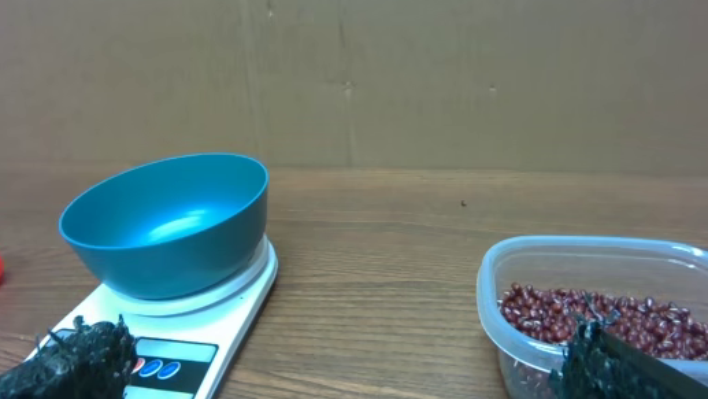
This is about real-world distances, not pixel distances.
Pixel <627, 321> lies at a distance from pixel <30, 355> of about 17.7 inches.
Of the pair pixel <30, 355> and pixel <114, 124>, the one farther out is pixel <114, 124>.
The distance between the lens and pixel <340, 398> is 11.9 inches.
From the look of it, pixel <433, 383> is 12.1 inches from the camera.
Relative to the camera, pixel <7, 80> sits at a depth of 28.8 inches.
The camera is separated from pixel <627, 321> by 11.6 inches.
